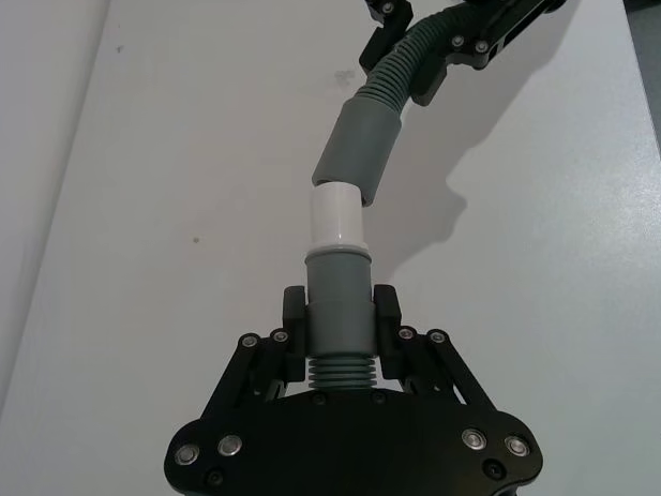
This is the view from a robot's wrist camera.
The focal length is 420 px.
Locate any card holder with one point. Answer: no card holder in this image
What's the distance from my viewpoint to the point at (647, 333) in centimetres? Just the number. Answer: 21.2
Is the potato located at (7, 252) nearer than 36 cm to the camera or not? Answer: not visible
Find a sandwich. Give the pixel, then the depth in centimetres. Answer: not found
